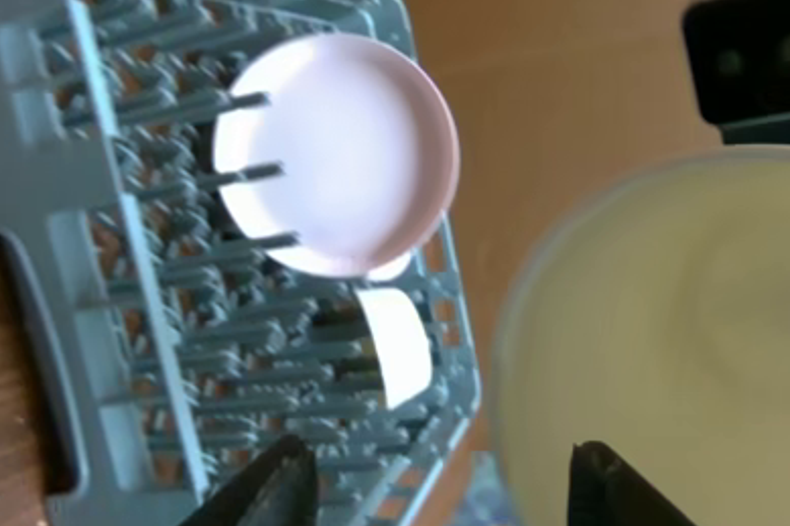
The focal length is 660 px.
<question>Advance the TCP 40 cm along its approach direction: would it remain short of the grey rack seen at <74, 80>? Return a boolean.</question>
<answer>False</answer>
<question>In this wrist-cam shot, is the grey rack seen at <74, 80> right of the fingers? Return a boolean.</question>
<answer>False</answer>
